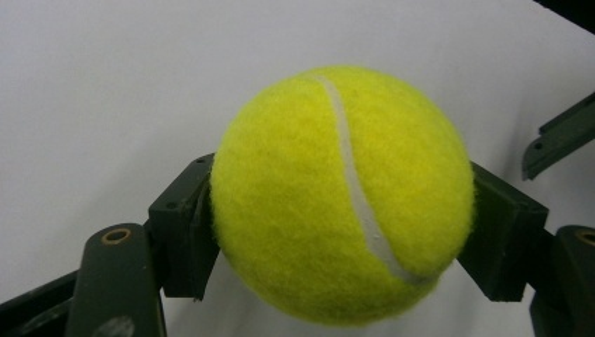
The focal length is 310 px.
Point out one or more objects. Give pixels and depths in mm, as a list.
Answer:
- tennis ball (343, 193): 61 mm

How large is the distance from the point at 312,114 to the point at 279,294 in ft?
0.13

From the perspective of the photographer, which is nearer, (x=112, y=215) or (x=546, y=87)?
(x=112, y=215)

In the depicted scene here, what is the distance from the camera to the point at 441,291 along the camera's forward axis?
142 millimetres

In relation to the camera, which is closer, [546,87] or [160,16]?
[160,16]

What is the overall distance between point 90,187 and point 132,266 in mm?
85

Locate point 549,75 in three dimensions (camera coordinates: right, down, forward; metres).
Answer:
(0.187, -0.070, 0.224)

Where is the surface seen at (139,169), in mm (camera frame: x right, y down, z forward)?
(-69, 0, 133)

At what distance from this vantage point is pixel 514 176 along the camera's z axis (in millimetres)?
181

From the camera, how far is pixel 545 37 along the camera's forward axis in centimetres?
24.1

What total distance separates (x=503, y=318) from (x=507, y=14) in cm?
22.8

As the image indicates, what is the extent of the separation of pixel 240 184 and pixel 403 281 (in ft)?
0.13

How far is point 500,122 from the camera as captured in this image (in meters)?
0.20

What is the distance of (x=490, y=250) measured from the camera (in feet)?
0.26

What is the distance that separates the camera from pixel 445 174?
66 millimetres

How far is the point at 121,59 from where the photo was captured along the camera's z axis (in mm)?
152

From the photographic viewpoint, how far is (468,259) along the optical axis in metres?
0.09

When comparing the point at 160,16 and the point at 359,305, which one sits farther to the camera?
the point at 160,16
